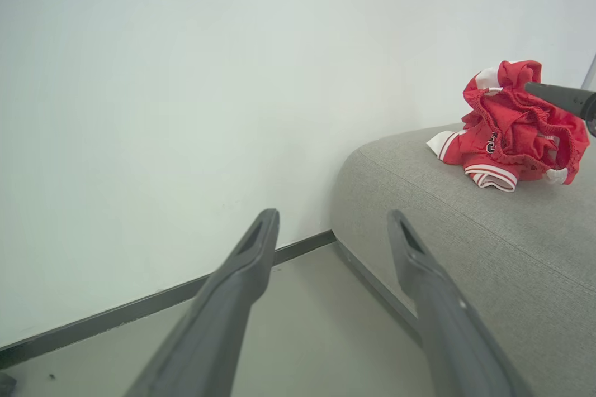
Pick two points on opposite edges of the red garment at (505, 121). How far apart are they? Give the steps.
Physical size ≈ 20.7 cm
Edge pixels: (463, 93), (578, 171)
Size in the image = √((578 − 463)² + (171 − 93)²) = 139 px
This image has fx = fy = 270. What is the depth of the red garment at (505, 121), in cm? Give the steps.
Distance from the camera = focal length × physical size / size in the image = 270 × 20.7 / 139 = 40.2 cm
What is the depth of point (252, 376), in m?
0.496
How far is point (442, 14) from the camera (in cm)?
61.9
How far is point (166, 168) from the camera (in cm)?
46.9
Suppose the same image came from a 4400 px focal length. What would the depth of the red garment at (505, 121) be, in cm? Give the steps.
Distance from the camera = focal length × physical size / size in the image = 4400 × 20.7 / 139 = 655.3 cm
